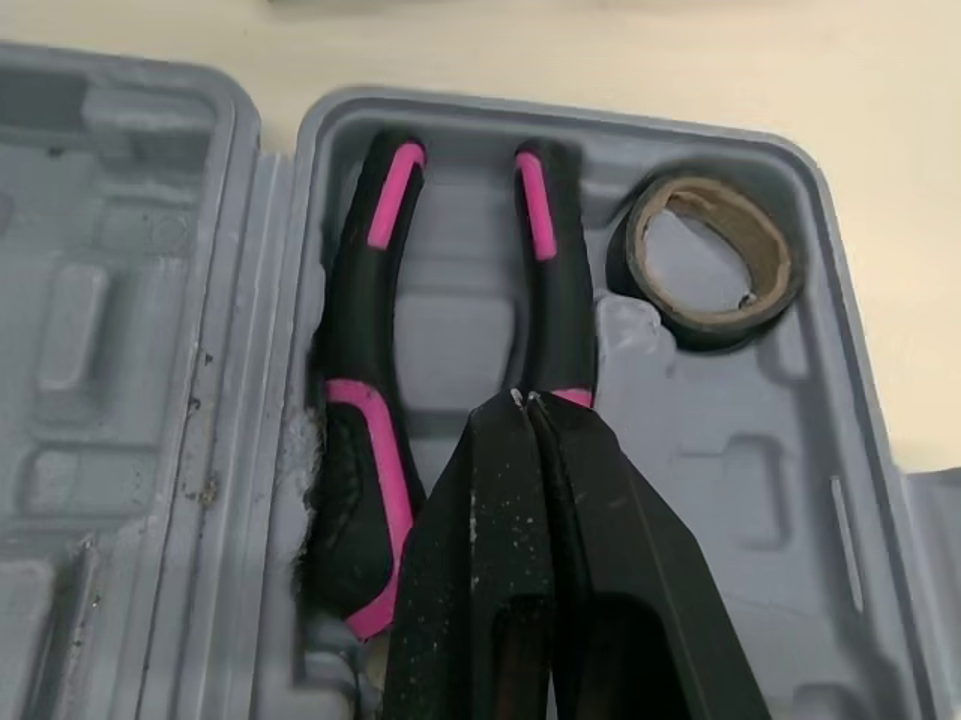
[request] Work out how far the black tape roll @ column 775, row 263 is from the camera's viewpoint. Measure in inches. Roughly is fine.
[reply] The black tape roll @ column 775, row 263 sits about 5 inches away.
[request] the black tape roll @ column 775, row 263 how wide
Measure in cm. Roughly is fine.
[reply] roughly 4 centimetres
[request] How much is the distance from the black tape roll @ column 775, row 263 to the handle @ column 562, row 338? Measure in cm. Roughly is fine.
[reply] That's roughly 6 centimetres.
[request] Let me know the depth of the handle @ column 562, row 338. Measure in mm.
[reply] 112 millimetres or so.
